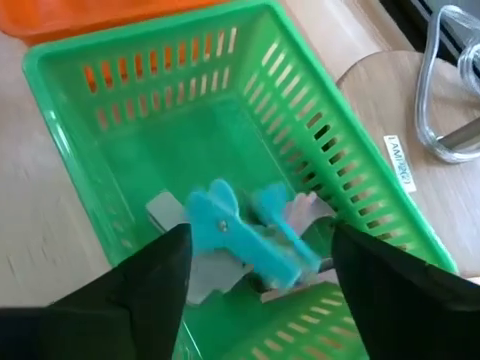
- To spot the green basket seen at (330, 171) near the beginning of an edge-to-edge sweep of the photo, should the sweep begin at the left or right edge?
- right
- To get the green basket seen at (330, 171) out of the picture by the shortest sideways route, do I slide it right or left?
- right
